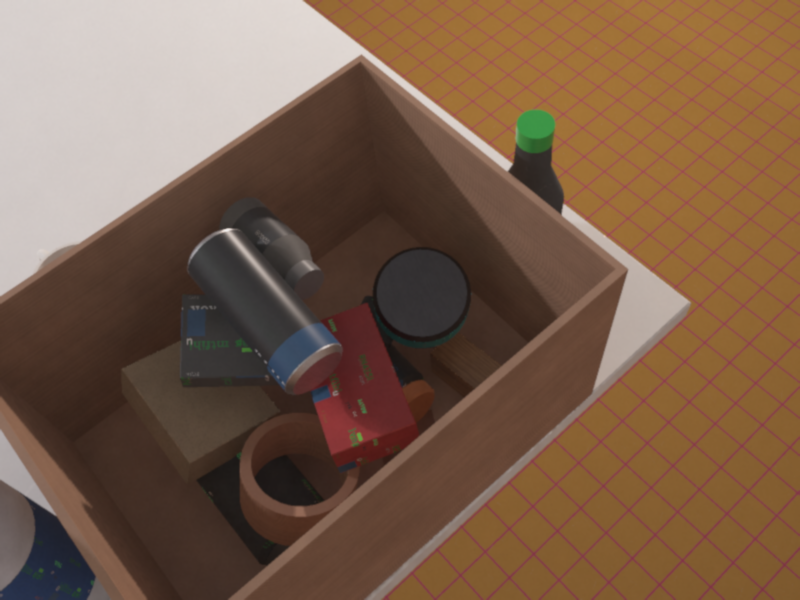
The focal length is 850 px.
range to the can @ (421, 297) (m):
0.73
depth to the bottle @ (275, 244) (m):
0.68
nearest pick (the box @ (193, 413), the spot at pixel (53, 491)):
spot at pixel (53, 491)
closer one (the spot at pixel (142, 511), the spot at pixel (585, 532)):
spot at pixel (142, 511)
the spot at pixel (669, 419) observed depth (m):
1.48
